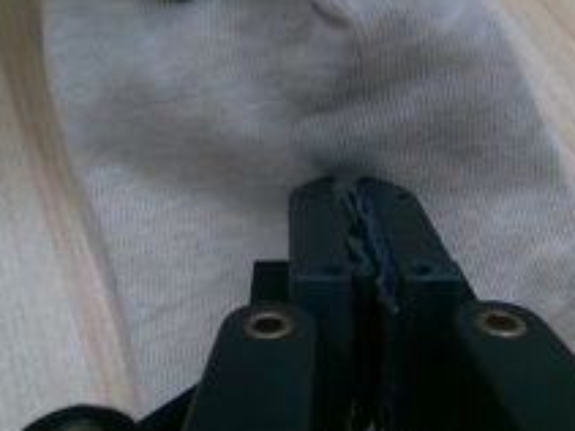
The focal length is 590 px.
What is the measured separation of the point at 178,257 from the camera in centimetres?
10.0

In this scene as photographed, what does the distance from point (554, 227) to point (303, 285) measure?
5.2 centimetres

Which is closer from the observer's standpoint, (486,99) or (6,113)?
(486,99)

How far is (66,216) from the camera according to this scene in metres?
0.12

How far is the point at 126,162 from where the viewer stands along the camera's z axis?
0.10 meters

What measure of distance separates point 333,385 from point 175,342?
3.4 centimetres

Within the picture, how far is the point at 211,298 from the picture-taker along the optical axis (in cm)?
9.8

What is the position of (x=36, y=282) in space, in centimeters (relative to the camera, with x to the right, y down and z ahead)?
(-4.7, 1.3, 11.3)

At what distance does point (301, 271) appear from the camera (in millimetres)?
71

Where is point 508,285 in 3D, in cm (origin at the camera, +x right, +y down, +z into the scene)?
(3.7, 1.2, 9.9)

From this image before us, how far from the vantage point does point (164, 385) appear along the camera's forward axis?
9.3 cm

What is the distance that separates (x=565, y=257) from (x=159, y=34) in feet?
0.25

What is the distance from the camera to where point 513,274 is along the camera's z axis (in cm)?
9.9

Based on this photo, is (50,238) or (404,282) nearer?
(404,282)

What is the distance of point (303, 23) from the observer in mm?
84

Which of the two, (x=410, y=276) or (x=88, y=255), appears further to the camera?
(x=88, y=255)

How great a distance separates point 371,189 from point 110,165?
0.149 ft

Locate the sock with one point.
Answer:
(292, 66)
